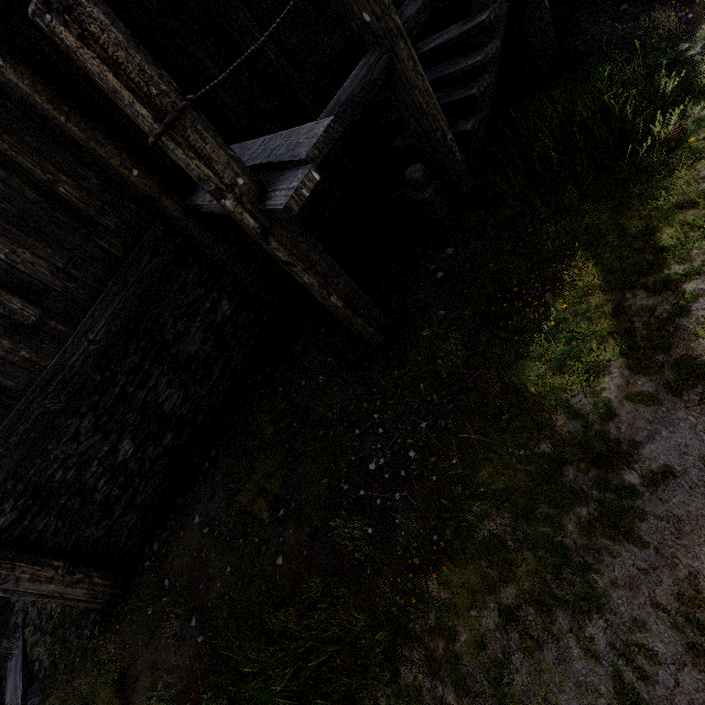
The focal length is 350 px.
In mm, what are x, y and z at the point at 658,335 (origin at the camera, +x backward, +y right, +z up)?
(-2742, 2378, 133)

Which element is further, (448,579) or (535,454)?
(535,454)

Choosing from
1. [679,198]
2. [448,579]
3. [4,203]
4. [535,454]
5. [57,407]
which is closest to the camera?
[448,579]

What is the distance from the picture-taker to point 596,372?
2.92 metres

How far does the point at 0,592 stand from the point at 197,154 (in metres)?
5.77

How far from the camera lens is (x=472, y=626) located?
2.56 metres

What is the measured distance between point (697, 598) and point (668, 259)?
8.16 feet

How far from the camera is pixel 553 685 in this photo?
7.25ft

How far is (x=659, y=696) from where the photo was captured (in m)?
1.96

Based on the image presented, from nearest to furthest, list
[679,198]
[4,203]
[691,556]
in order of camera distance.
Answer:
[691,556] → [679,198] → [4,203]

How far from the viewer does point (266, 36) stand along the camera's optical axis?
302 centimetres

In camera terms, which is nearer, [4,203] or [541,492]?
[541,492]

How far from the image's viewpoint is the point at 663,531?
2236 mm

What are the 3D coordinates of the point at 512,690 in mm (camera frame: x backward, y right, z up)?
(-2291, 1042, -2194)

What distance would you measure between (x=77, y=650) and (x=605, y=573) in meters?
7.18

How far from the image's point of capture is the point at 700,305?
2648mm

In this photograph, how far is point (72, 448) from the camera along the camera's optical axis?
4.72 m

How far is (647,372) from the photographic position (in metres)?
2.67

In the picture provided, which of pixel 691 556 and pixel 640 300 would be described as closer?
pixel 691 556

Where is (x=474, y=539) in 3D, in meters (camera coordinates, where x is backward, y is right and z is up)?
(-2.91, 1.00, -1.54)

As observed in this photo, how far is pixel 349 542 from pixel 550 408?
2.39 meters

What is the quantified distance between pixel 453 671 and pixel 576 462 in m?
1.78

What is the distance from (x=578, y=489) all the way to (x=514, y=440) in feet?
1.98
